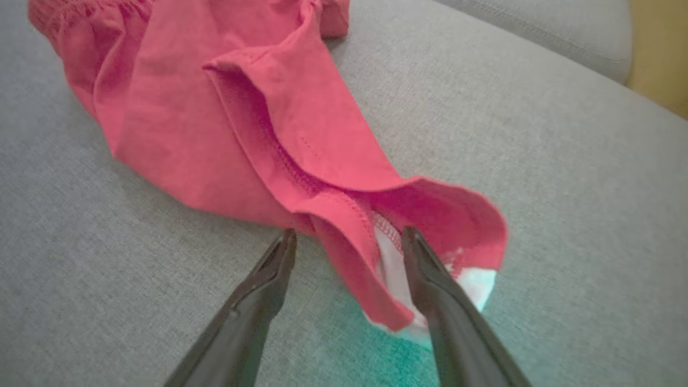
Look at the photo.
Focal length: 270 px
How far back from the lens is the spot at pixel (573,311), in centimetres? 12 cm
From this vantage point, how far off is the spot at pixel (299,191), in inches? 4 in
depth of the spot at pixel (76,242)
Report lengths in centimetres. 13 cm
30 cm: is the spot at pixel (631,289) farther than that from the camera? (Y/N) N
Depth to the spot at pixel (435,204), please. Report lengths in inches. 4 in
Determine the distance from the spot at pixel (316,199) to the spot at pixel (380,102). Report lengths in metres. 0.11 m
